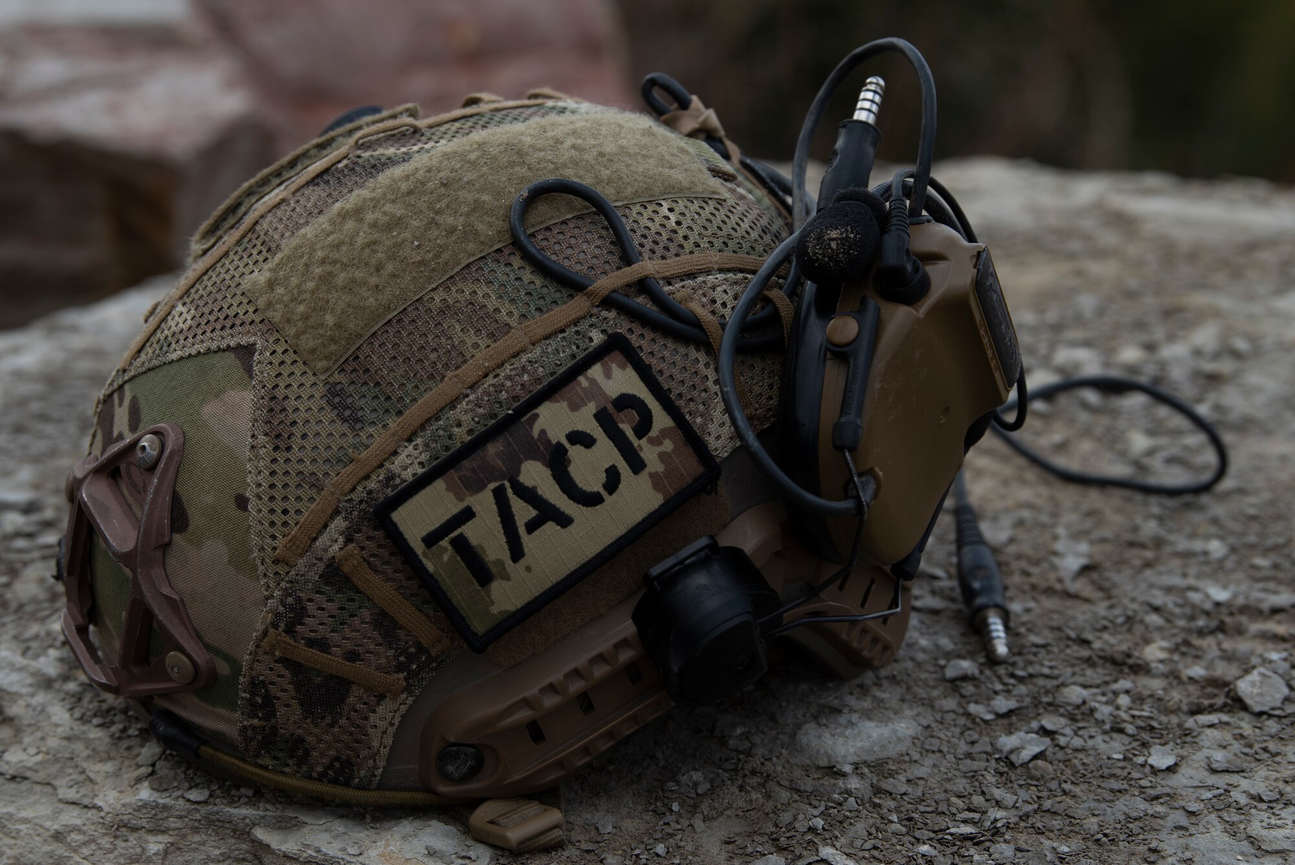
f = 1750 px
### please estimate depth for the combat helmet
Give it in mm. Format: JSON
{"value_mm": 486}

### At what distance from the camera does the gray rock at pixel (851, 741) appear, in mm? Format: JSON
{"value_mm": 560}

### I need the depth offset of pixel (30, 487) relative to pixel (198, 593), please. Give it in mm. Format: JSON
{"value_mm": 216}

### Give the depth of the black elastic shock cord at pixel (653, 289) relative to the camera. Give it in mm. Format: JSON
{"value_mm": 501}

### Any idea how far the combat helmet at pixel (520, 442) is from the gray rock at pixel (851, 741), in mm? Format: JSON
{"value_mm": 158}

### camera to pixel (1169, 637) longer than camera to the tactical headset? Format: JSON
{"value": true}

### From this vantage point, how far off is pixel (912, 450), in mm? Format: JSON
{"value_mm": 502}

